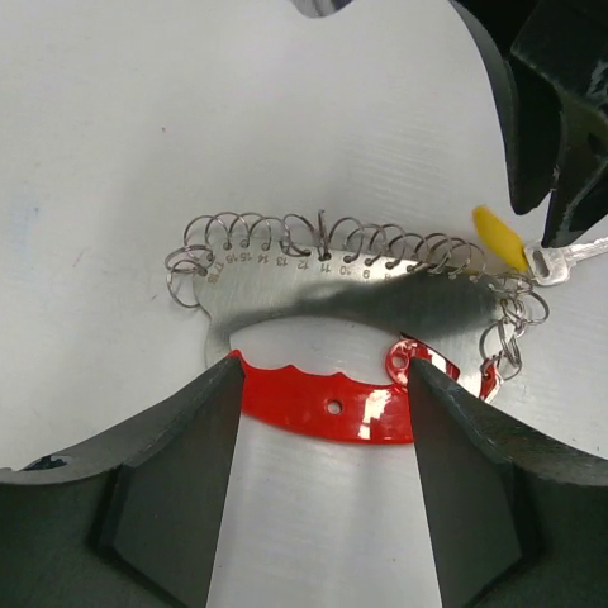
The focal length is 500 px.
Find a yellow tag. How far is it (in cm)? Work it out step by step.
Position in the image: (500, 240)
Endpoints: (472, 215), (527, 262)
Span in pixels = √((527 - 472)² + (262 - 215)²) = 72 px
Physical span ≈ 3.7 cm
Distance = focal length × physical span / span in pixels = 500 × 3.7 / 72 = 25.7 cm
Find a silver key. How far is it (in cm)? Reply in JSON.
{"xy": [551, 265], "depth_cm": 24.7}
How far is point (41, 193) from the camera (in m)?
0.25
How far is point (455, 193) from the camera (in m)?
0.26
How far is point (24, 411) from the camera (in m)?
0.21
